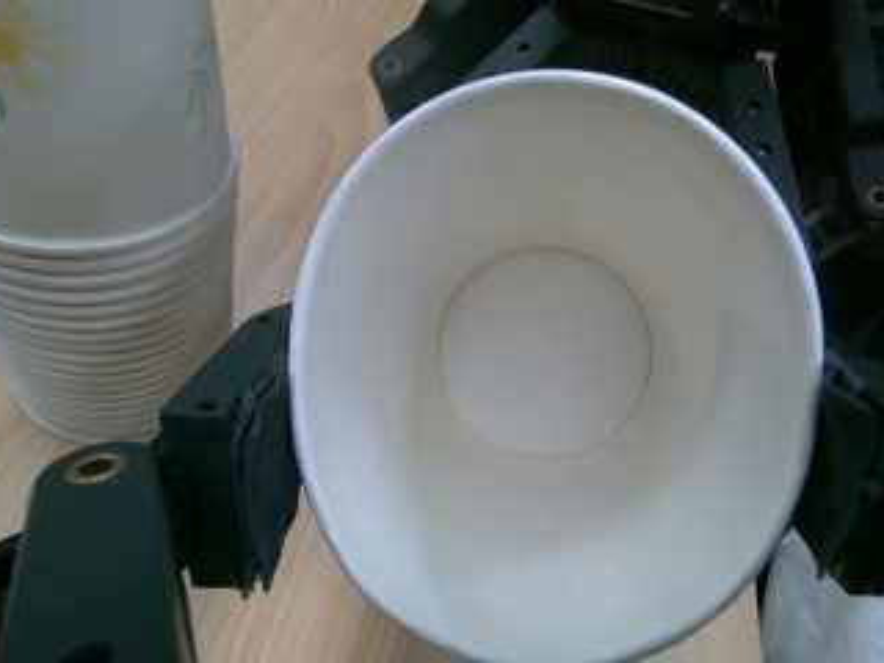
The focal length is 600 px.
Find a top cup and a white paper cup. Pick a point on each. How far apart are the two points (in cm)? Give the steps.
Top cup: at (53, 100), depth ≈ 10.7 cm
White paper cup: at (556, 327), depth ≈ 11.6 cm
Gap in the image plane ≈ 10.0 cm
Depth gap = 11.6 − 10.7 = 0.9 cm
Distance = √(gap in the image plane² + depth gap²) = √(10.0² + 0.9²) = 10.0 cm
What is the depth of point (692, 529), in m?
0.09
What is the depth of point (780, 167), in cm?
13.2
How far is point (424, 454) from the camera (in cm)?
10.0
